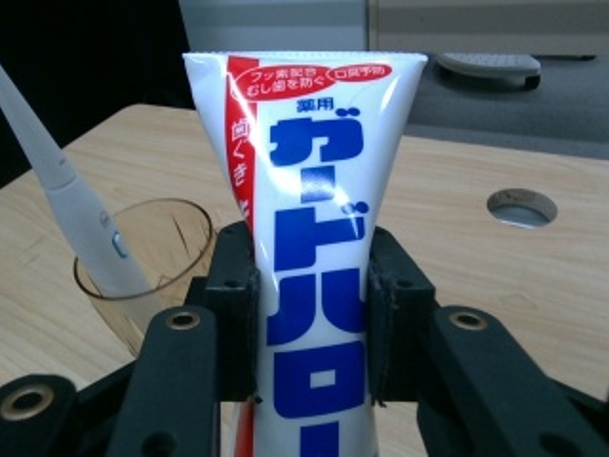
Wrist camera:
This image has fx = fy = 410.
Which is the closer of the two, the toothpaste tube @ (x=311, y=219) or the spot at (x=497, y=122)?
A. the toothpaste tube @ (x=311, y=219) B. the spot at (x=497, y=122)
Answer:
A.
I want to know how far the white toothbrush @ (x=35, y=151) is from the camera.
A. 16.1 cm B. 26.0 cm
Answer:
A.
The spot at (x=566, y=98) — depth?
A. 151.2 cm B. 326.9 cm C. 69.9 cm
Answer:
A.
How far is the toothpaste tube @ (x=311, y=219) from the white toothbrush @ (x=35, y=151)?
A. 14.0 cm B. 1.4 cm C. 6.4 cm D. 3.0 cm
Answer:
A.
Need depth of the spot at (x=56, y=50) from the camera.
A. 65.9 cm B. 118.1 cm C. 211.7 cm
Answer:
B.
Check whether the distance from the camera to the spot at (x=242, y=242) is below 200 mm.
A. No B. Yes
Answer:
B.
